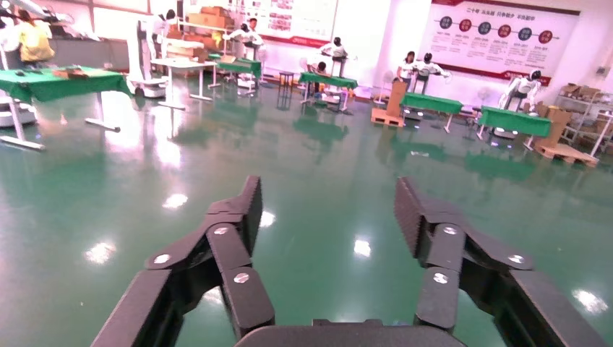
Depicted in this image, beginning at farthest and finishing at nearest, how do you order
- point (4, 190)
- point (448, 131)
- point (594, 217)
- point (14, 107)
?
point (448, 131)
point (594, 217)
point (14, 107)
point (4, 190)

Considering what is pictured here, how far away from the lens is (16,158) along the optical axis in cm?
281.9

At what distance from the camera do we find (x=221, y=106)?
18.527ft

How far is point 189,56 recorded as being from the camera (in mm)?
7536

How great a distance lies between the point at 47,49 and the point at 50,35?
333 millimetres

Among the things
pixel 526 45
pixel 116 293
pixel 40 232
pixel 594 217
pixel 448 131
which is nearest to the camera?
pixel 116 293

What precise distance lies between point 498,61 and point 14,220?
9.29 metres

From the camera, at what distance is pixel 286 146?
4191 millimetres

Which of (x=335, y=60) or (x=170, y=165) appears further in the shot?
(x=335, y=60)

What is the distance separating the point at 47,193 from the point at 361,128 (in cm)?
445.3

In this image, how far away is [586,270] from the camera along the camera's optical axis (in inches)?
99.45

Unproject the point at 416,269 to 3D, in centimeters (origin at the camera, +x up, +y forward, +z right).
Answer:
(-64.7, 220.6, 75.5)

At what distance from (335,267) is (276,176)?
142.9cm

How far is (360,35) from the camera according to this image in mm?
7978

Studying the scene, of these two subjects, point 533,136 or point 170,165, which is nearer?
point 170,165

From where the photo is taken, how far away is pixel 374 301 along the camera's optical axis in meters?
1.88

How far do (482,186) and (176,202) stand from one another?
11.518ft

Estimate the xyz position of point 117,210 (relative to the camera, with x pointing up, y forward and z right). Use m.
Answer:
(-0.245, 2.328, -1.423)

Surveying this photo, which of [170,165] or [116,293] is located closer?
[116,293]

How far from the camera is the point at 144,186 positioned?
2686 millimetres

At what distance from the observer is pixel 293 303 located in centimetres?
178.2

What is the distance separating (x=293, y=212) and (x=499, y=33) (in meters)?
7.74

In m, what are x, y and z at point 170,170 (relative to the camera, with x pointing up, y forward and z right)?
(0.058, 3.031, -1.337)
